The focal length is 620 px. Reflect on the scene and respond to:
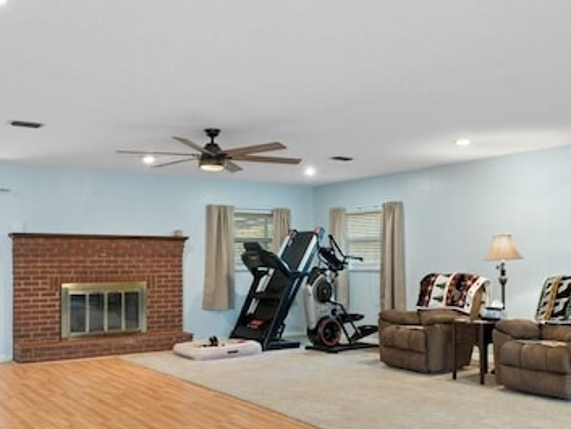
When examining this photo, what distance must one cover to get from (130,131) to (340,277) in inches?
188

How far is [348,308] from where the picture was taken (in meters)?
9.63

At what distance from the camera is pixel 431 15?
310 centimetres

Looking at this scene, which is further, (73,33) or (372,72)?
(372,72)

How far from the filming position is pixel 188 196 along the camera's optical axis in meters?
9.00

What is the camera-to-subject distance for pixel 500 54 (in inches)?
146

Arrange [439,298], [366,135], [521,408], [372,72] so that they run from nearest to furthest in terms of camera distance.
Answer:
[372,72] < [521,408] < [366,135] < [439,298]

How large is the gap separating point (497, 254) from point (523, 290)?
78cm

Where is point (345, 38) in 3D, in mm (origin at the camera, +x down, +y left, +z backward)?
(-926, -312, -3401)

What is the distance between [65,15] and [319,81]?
1.76 m

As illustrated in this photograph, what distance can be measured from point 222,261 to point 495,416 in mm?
5198

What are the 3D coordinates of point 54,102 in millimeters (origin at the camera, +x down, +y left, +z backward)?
(-829, 1733, -4674)

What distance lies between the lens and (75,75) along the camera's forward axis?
13.1 feet

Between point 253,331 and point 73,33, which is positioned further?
point 253,331

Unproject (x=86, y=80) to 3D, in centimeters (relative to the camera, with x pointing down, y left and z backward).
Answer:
(-87, 131, -412)

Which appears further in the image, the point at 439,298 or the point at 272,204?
the point at 272,204

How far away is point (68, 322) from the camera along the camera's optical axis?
25.5 ft

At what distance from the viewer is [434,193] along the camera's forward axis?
8.25 m

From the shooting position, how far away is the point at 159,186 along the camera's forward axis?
344 inches

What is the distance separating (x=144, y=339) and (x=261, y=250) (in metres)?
1.94

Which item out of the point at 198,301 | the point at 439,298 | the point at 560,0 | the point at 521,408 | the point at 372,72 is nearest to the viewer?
the point at 560,0

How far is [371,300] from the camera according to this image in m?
9.29

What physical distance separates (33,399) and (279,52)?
12.2 feet
